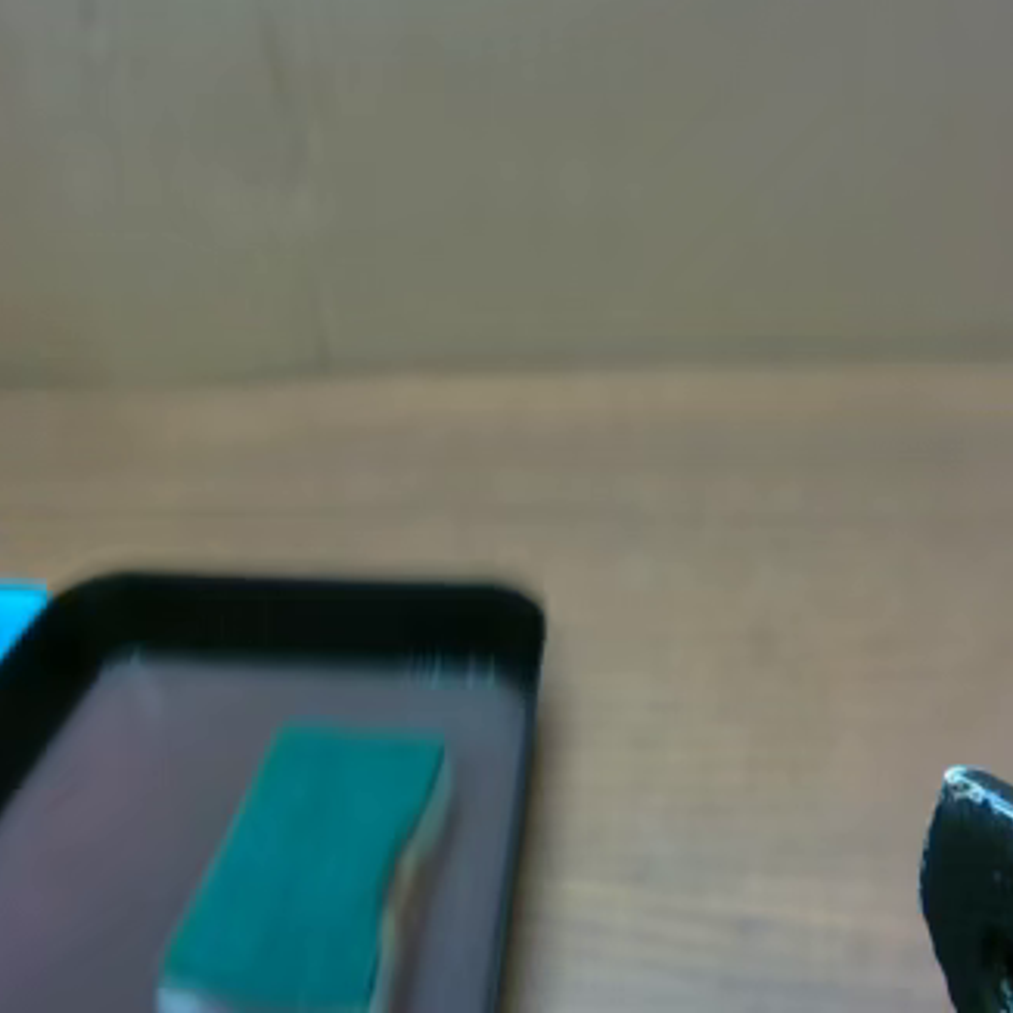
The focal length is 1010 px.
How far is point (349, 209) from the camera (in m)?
0.594
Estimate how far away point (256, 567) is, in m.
0.457
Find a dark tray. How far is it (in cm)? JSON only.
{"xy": [104, 744], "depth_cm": 35.9}
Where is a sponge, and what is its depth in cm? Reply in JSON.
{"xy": [281, 949], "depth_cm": 24.9}
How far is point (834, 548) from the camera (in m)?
0.426
